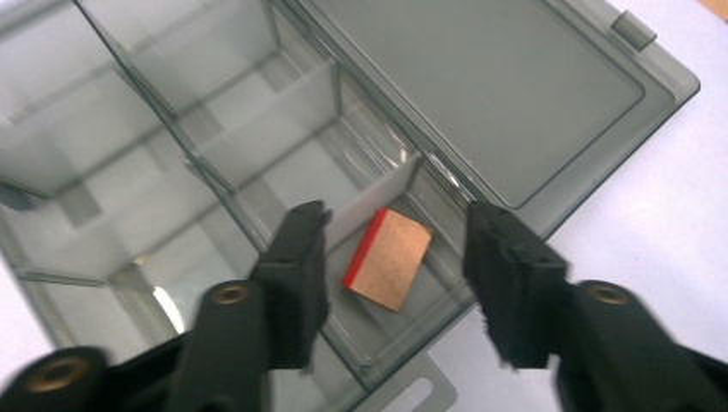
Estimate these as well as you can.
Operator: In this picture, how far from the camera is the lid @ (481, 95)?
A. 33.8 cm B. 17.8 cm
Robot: B
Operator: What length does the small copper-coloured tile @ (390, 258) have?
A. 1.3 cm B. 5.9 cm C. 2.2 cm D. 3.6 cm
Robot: D
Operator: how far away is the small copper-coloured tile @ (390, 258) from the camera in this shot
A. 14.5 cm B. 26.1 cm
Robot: A
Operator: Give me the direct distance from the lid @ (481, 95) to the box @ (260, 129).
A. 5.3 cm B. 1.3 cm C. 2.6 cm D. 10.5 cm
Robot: D
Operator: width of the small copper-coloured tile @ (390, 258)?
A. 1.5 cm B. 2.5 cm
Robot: B
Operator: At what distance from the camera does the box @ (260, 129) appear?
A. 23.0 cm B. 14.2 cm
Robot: B
